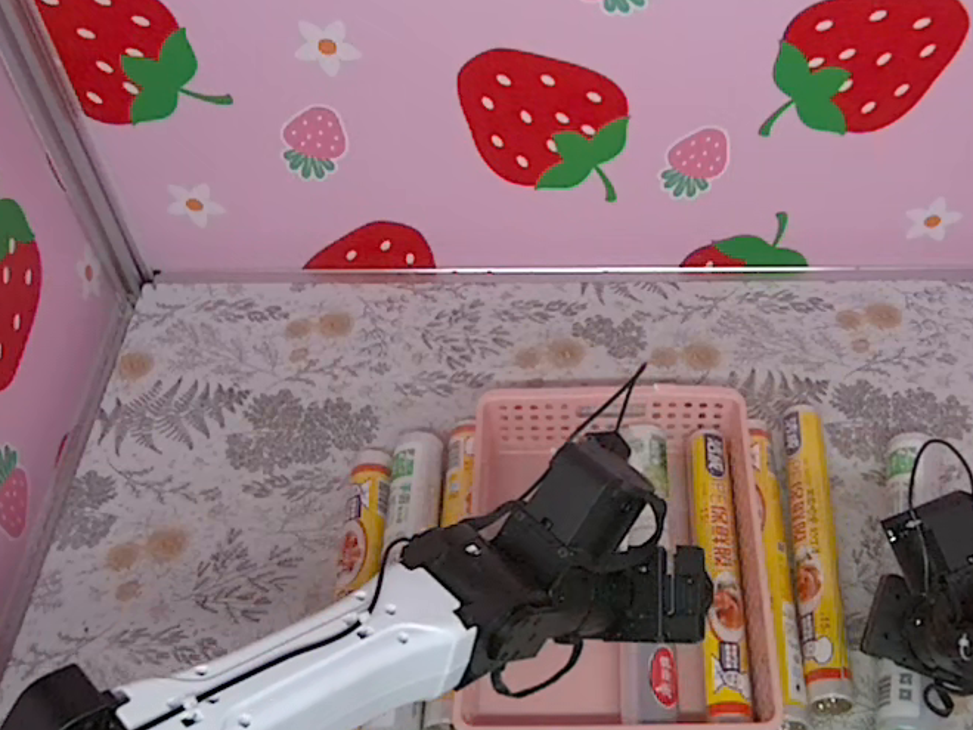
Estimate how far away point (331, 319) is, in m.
1.198
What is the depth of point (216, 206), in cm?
119.4
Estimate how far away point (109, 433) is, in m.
1.100
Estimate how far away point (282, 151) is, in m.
1.145
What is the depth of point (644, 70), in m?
1.074
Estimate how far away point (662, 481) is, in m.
1.029
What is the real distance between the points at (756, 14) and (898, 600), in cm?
55.8
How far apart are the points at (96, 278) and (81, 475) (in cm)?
25.9
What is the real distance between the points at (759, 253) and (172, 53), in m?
0.663
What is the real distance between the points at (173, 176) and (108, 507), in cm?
36.1
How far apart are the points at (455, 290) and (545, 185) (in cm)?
16.1
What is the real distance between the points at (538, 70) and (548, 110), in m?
0.054
